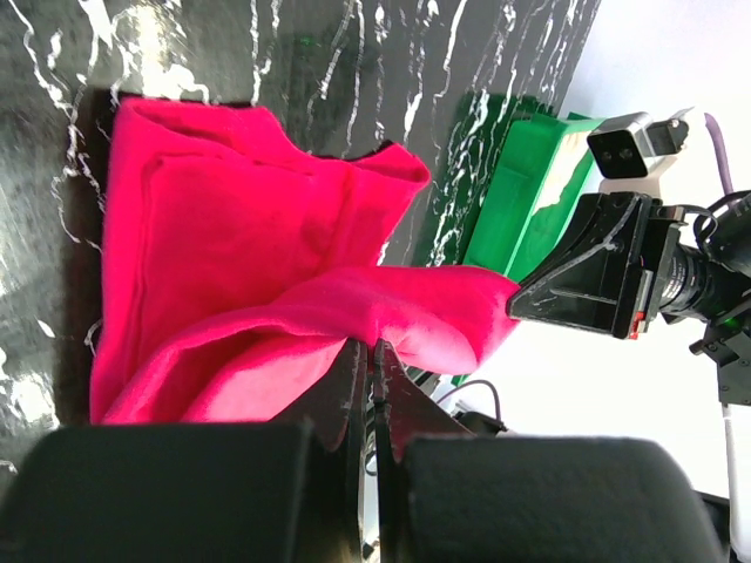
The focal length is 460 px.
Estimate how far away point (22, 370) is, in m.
0.194
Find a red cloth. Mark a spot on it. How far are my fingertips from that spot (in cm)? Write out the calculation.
Where the fingertips would meet: pixel (371, 345), depth ≈ 14.9 cm
Red cloth: pixel (243, 239), depth ≈ 24.6 cm
Ahead = object depth - fingertip depth = 24.6 - 14.9 = 9.7 cm
Right of the fingertips ≈ -7.0 cm
Down from the fingertips ≈ -4.4 cm
Distance = √(ahead² + right² + down²) = √(9.7² + (-7.0)² + (-4.4)²) = 12.7 cm
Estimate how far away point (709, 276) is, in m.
0.340
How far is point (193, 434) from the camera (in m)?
0.034
